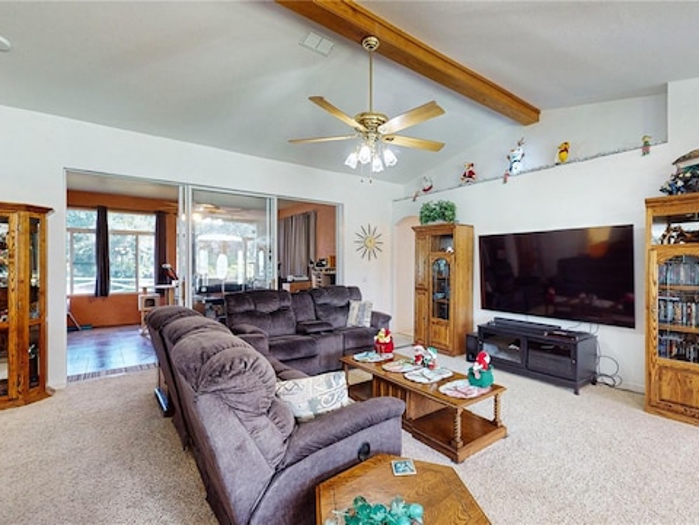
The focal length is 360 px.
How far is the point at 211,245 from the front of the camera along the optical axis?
5292 millimetres

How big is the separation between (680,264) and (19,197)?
6.36 meters

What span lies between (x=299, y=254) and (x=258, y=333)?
2.58 meters

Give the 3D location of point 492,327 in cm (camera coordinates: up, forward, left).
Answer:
(-81, 439, -181)

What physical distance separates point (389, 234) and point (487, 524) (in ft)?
19.0

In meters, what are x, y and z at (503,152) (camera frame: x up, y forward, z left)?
(1.61, 5.13, -2.27)

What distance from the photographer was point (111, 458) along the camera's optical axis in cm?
267

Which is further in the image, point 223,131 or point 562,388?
point 223,131

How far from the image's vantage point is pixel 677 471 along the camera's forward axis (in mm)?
2178

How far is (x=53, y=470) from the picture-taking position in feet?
8.39

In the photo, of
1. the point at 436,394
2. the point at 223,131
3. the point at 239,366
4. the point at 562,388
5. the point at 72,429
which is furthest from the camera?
the point at 223,131

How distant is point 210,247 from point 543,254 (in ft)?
14.6

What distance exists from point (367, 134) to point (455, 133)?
2.74 m

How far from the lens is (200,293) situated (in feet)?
16.9

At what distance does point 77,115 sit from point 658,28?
5440 mm

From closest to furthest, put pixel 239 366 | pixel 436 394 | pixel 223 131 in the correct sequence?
pixel 239 366
pixel 436 394
pixel 223 131

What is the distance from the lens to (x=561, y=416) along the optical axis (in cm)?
303

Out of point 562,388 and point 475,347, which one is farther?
point 475,347

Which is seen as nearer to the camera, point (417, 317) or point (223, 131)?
point (223, 131)

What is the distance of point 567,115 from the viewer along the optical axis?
434 cm

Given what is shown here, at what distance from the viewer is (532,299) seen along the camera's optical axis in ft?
14.4

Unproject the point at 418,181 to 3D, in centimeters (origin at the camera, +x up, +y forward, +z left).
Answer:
(147, 651, -129)

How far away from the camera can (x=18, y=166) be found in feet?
13.0
